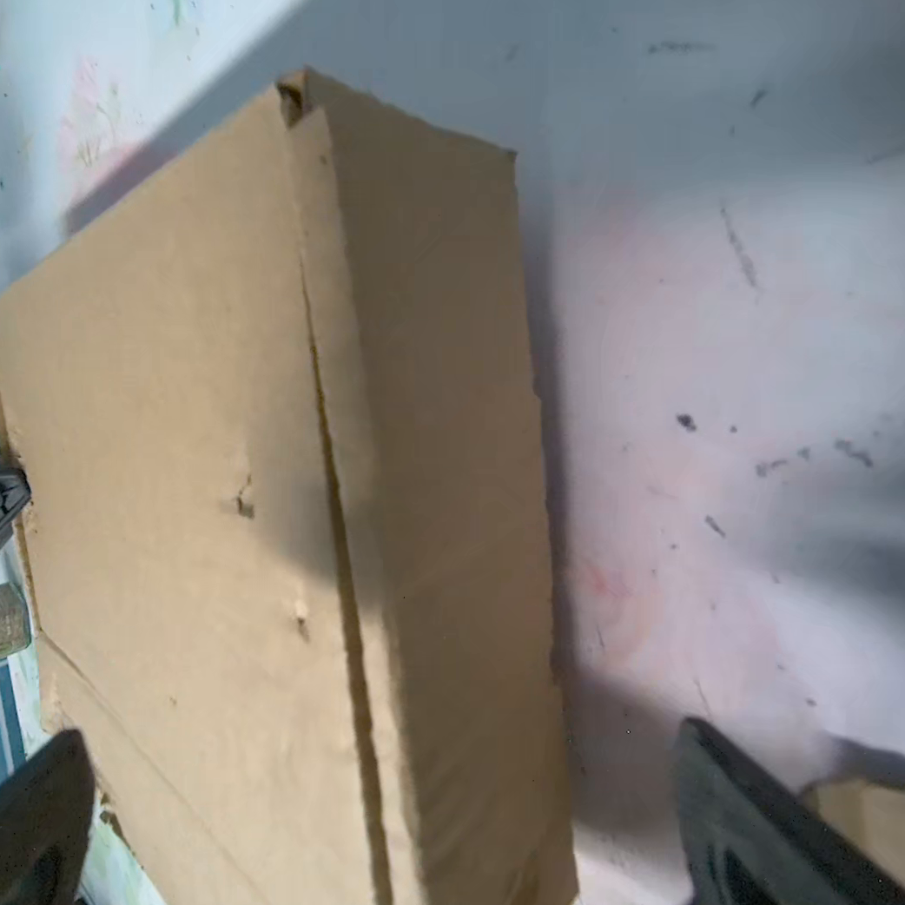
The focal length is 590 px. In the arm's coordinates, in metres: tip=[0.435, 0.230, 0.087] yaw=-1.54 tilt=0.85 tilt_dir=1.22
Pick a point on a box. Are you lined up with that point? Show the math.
Box: pixel (263, 360)
Going straight down, the gripper lands at: (372, 752)
Error right in the picture ≈ -0.023 m
Error up in the picture ≈ 0.059 m
Picture right, in the arm's axes = (cos(yaw), sin(yaw)) = (cos(-1.54), sin(-1.54)) = (0.031, -1.000)
Picture up, in the arm's axes = (-sin(yaw), cos(yaw)) = (1.000, 0.031)
Move = error right × picture right + error up × picture up = -0.023 × (0.031, -1.000) + 0.059 × (1.000, 0.031) = (0.058, 0.025) m
Goal = tip + move = (0.435, 0.230) + (0.058, 0.025) = (0.493, 0.255) m
Length of the move = √(0.058² + 0.025²) = 0.063 m
Lined up (within 0.02 m)? 0.063 ≥ 0.02, so no
